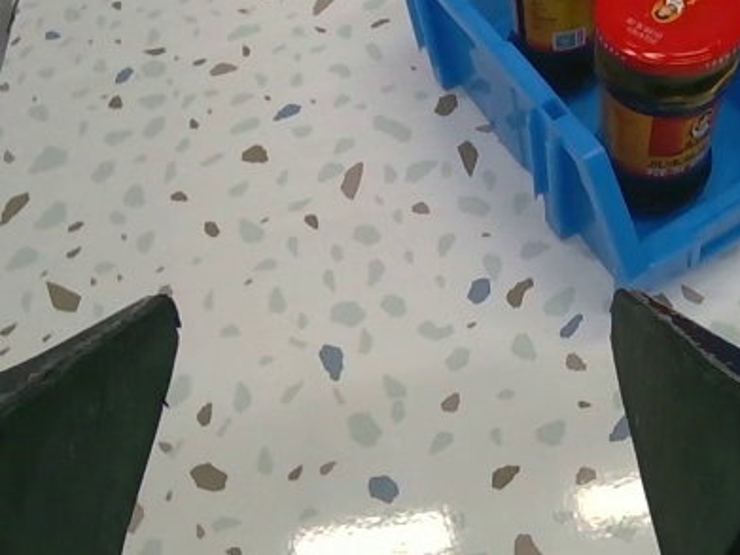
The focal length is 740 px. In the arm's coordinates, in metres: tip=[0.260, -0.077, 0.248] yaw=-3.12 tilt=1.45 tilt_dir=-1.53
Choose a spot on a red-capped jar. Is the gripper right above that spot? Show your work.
Red-capped jar: at (674, 14)
Going straight down, the gripper lands at: (506, 521)
Gap right in the image ≈ 0.096 m
Gap up in the image ≈ 0.170 m
Image right, in the arm's axes = (cos(yaw), sin(yaw)) = (cos(-3.12), sin(-3.12)) = (-1.000, -0.022)
Image up, in the arm's axes = (-sin(yaw), cos(yaw)) = (0.022, -1.000)
Move = gap right × image right + gap up × image up = 0.096 × (-1.000, -0.022) + 0.170 × (0.022, -1.000) = (-0.092, -0.172) m
Target = tip + move = (0.260, -0.077) + (-0.092, -0.172) = (0.168, -0.249) m
Distance to move = √((-0.092)² + (-0.172)²) = 0.195 m
Lined up (within 0.02 m)? 0.195 ≥ 0.02, so no
